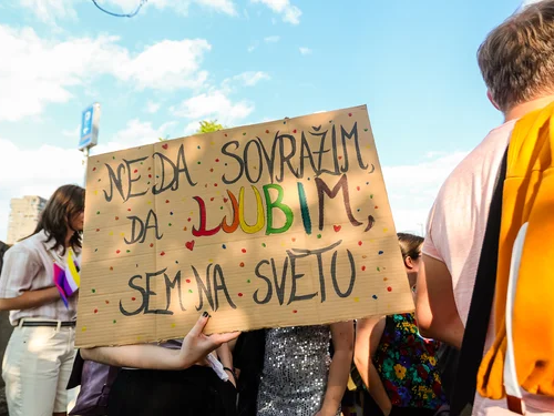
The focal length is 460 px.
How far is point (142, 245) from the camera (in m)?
1.20
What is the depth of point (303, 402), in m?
1.53
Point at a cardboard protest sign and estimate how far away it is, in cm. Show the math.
Position in the image: (239, 233)
Opposite edges: (83, 260), (386, 206)
Span in pixels = √((386 - 83)² + (260 - 206)²) = 308 px
True span ≈ 79.0 cm
Distance from the camera = focal length · true span / span in pixels = 460 · 79.0 / 308 = 118.0 cm
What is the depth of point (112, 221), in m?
1.23
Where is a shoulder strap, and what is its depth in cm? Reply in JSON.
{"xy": [479, 307], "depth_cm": 86.5}
